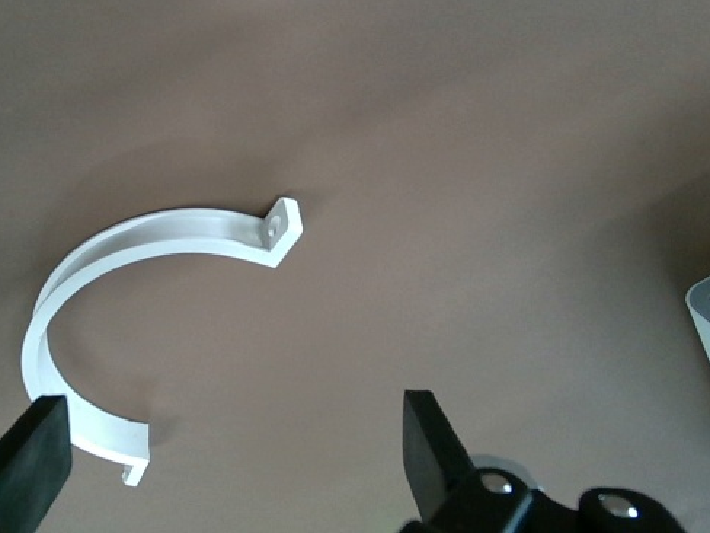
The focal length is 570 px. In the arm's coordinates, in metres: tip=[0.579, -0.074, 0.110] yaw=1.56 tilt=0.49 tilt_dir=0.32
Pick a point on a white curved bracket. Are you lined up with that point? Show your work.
White curved bracket: at (191, 230)
Where the gripper would land: (209, 194)
Offset right in the image ≈ -0.010 m
Offset up in the image ≈ -0.008 m
Image right, in the arm's axes = (cos(yaw), sin(yaw)) = (cos(1.56), sin(1.56)) = (0.011, 1.000)
Image up, in the arm's axes = (-sin(yaw), cos(yaw)) = (-1.000, 0.011)
Move = offset right × image right + offset up × image up = -0.010 × (0.011, 1.000) + (-0.008) × (-1.000, 0.011) = (0.008, -0.010) m
Goal = tip + move = (0.579, -0.074) + (0.008, -0.010) = (0.587, -0.084) m
Distance to move = √(0.008² + (-0.010)²) = 0.013 m
Lined up (within 0.02 m)? 0.013 < 0.02, so yes
